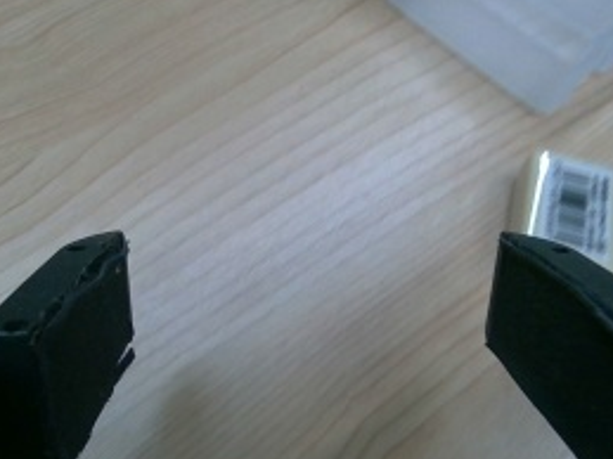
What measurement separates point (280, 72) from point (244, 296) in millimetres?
78

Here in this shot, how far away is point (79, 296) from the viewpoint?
0.070 m

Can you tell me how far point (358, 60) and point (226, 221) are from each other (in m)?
0.074

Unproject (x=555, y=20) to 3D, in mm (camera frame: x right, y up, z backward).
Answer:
(85, 72, -185)

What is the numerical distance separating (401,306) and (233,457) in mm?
54

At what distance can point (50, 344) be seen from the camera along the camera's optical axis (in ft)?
0.206

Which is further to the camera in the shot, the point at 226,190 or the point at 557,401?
the point at 226,190

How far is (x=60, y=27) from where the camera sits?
0.568 feet

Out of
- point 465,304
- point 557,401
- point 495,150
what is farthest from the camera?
point 495,150

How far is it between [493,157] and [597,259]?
1.71 inches

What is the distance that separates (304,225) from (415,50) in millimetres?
77

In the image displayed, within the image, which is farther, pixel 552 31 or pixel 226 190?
pixel 552 31

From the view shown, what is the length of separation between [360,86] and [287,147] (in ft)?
0.111

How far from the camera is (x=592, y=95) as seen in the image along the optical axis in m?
0.169

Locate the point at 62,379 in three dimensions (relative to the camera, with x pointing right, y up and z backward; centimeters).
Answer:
(-3.2, -2.0, -6.5)

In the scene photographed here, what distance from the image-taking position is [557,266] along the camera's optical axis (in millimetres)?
80

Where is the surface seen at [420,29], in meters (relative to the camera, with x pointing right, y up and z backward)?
(0.038, 0.069, -0.180)

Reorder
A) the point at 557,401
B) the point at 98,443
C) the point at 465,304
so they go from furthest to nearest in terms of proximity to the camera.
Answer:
the point at 465,304, the point at 98,443, the point at 557,401

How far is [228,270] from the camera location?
13.3 centimetres

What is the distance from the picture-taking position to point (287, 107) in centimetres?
16.1

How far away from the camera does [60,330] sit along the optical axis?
0.065 m

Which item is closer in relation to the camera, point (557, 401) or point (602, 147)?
point (557, 401)

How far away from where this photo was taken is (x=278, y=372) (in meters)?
0.122
